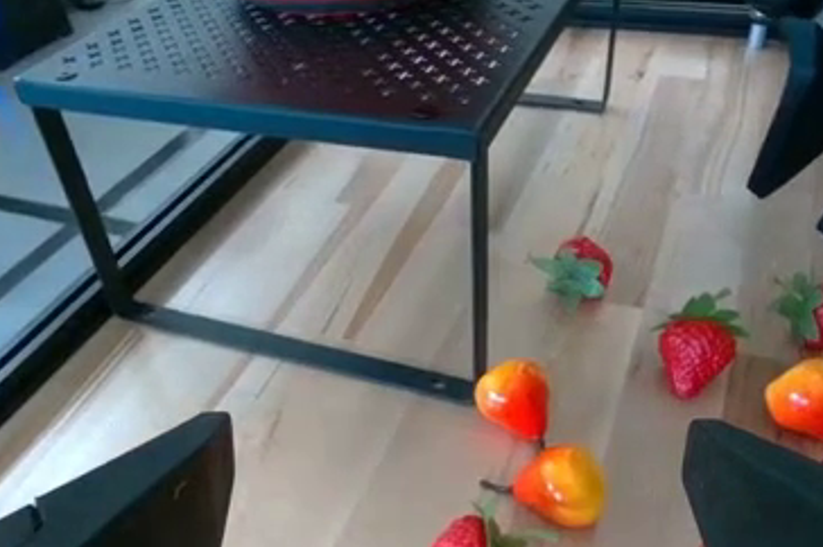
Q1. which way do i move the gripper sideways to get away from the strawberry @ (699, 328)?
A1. Left

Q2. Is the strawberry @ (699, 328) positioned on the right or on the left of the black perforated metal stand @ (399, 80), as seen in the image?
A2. Right

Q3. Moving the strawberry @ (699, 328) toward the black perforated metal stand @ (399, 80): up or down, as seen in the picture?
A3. Up

